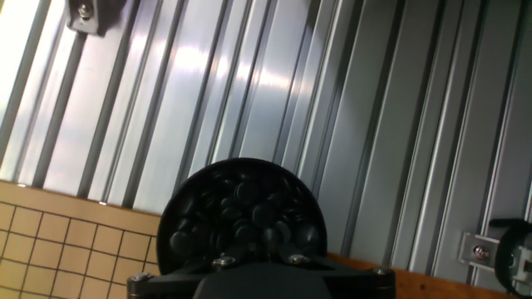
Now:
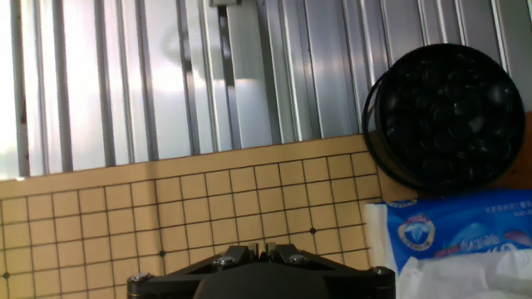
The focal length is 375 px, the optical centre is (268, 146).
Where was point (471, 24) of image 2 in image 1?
[338, 145]
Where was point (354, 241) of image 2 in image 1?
out of view
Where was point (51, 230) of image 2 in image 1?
out of view
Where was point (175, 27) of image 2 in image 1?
[26, 36]
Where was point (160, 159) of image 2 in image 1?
out of view
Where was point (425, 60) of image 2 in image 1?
[246, 172]
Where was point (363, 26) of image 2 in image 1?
[225, 105]
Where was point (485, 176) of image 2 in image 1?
out of view
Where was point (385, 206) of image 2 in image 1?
out of view
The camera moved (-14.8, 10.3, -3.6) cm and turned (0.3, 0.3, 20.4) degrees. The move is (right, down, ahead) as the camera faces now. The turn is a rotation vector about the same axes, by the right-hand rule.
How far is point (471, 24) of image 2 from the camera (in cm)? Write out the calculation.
In image 1: (338, 145)
Lens distortion: small
Without the rotation = (338, 145) rotated by (-0.3, -0.3, -20.4) degrees = (332, 123)
Disparity in x = 332 - 471 = -139 px
Pixels from centre = 332 - 268 = 64 px
Depth = (focal length * move right - pixels from centre * move ahead) / disparity = (375 * (-14.8) - 64 * (-3.6)) / (-139) = (-5550 - (-230.4)) / (-139) = -5319.6 / (-139) = 38.3 cm
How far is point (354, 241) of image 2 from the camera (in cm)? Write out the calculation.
In image 1: out of view, so can't triangulate
Depth by eye ≈ 35.3 cm
